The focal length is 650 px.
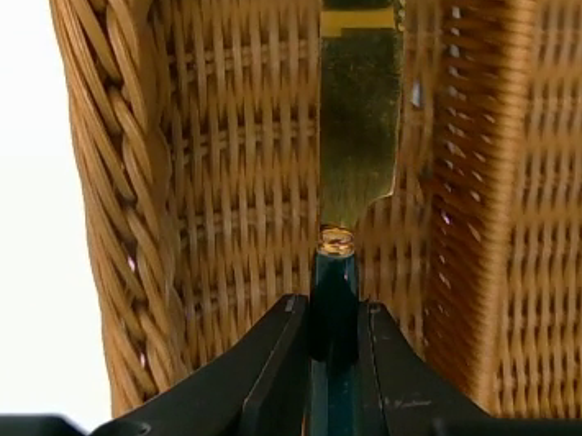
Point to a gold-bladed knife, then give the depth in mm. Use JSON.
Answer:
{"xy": [358, 86], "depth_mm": 123}

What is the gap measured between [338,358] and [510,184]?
0.07 meters

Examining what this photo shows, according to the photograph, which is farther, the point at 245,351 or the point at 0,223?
the point at 0,223

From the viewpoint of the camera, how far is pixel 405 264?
22.5cm

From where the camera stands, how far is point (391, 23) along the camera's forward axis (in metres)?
0.12

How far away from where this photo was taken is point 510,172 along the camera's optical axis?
0.16m

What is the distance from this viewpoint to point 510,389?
25.2 cm

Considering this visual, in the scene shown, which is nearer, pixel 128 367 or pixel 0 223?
pixel 128 367

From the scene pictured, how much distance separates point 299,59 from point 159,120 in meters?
0.04

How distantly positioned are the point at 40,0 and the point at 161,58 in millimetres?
37

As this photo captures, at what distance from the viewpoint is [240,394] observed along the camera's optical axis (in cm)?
8.8

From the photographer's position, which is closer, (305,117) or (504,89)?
(504,89)

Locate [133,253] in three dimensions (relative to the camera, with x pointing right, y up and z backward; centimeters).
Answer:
(-3.7, -0.8, -15.7)

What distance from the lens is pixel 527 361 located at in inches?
9.87

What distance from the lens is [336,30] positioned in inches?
4.72

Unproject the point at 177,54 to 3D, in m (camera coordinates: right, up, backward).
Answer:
(-0.032, 0.046, -0.188)

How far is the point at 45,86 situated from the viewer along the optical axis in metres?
0.19
